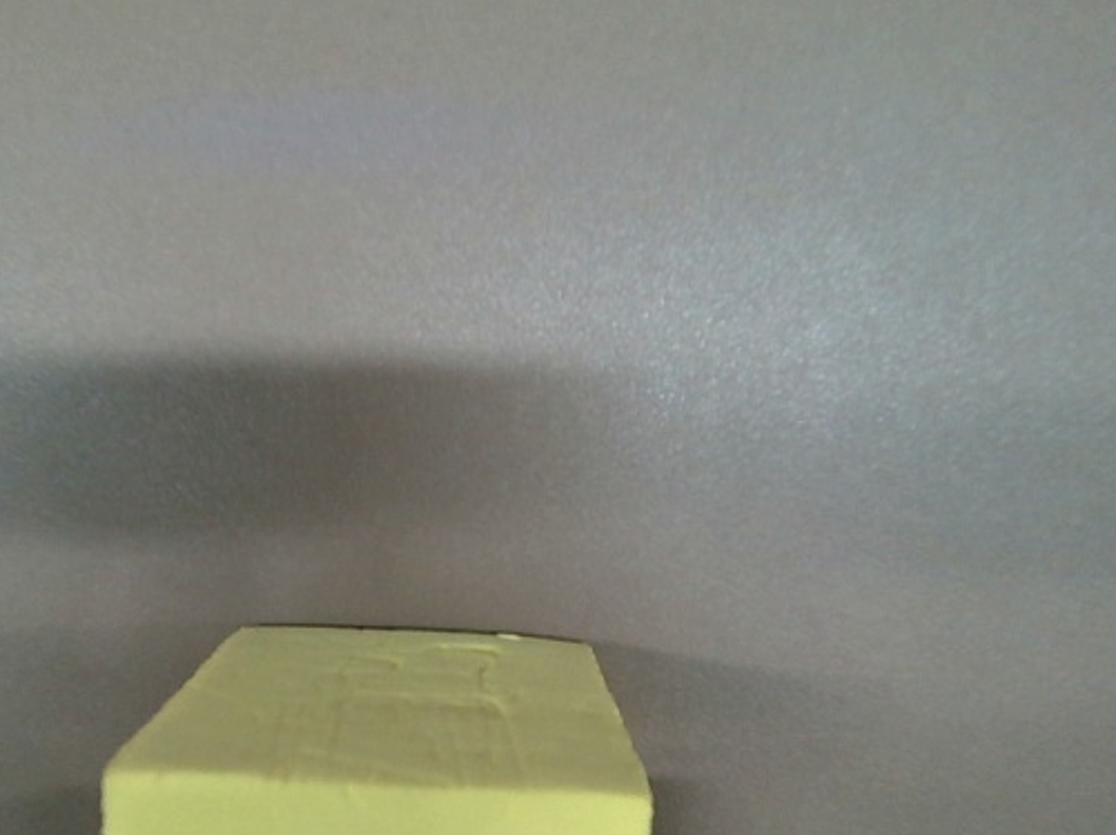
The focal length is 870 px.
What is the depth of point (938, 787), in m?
0.15
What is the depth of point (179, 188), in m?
0.14
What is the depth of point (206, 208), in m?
0.14
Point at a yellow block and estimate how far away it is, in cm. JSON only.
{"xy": [419, 798], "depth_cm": 9.6}
